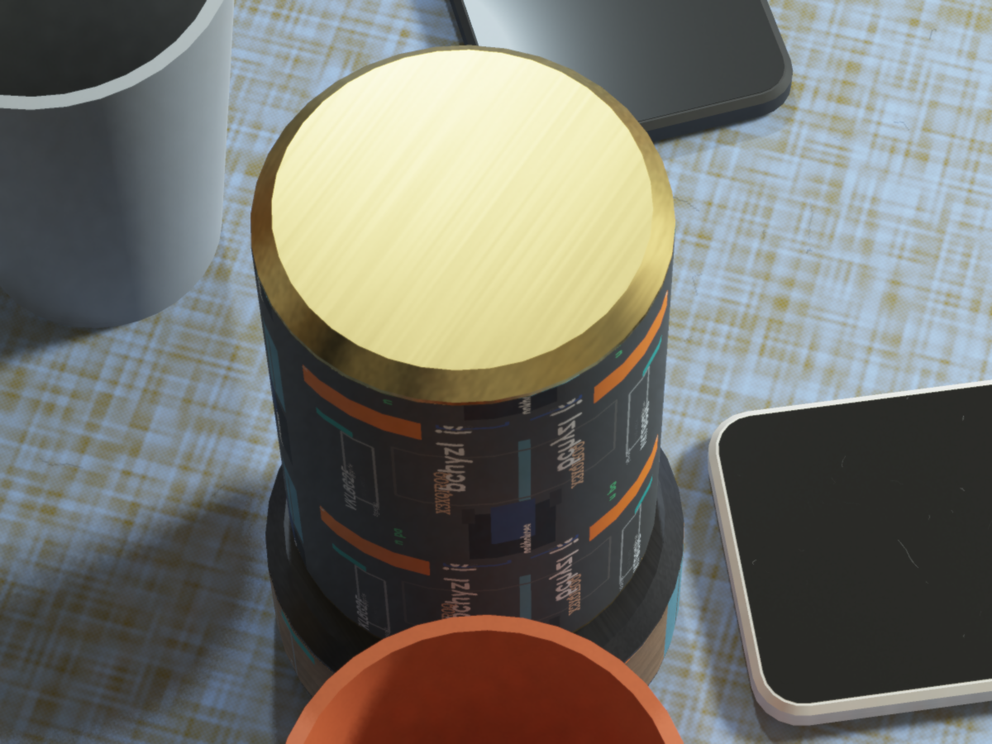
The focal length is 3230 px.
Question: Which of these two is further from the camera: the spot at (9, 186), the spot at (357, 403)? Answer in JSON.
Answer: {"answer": "spot at (9, 186)"}

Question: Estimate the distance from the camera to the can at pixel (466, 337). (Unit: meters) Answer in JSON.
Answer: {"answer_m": 0.544}

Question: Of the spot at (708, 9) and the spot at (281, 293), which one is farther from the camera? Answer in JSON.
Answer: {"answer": "spot at (708, 9)"}

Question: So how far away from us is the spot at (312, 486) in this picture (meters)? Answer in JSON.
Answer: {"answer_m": 0.597}

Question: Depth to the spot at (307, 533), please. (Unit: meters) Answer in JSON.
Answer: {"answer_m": 0.622}

